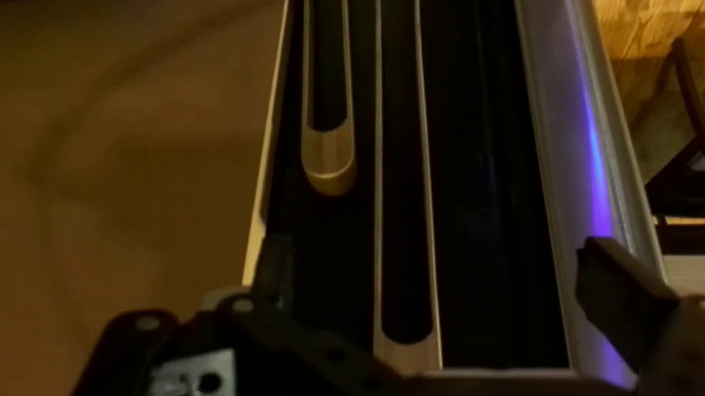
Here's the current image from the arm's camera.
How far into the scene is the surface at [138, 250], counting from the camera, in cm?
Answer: Around 23.0 centimetres.
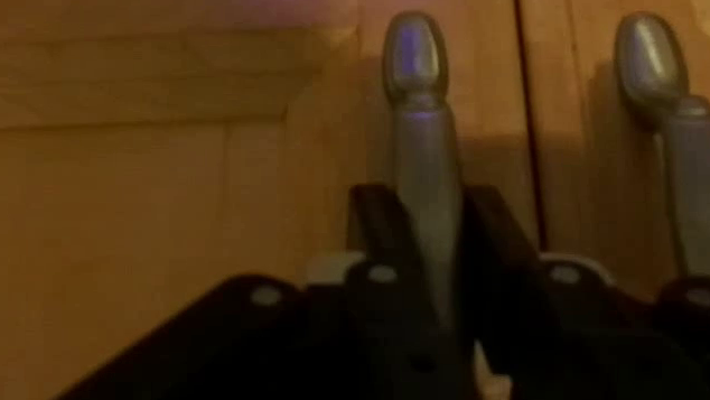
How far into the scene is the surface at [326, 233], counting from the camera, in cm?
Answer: Around 19.1 centimetres.
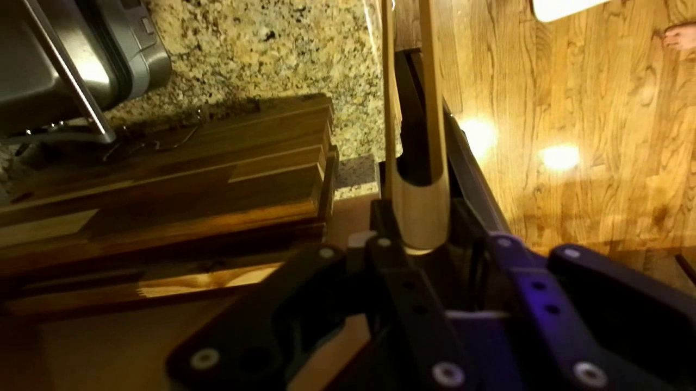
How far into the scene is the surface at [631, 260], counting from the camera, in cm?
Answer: Around 217.7 centimetres.
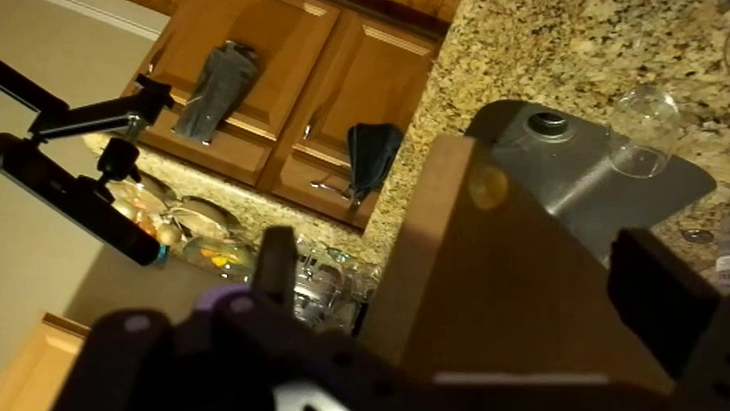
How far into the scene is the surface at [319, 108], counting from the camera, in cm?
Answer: Around 196.0 centimetres.
